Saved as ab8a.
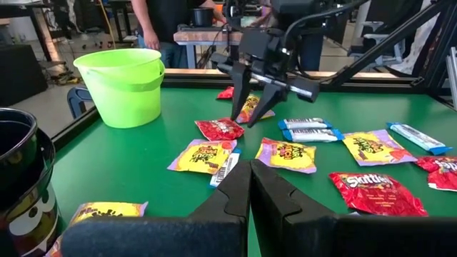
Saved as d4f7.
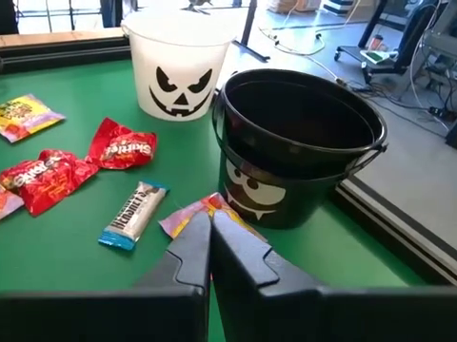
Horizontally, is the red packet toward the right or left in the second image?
left

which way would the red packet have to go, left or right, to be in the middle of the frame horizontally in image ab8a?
left

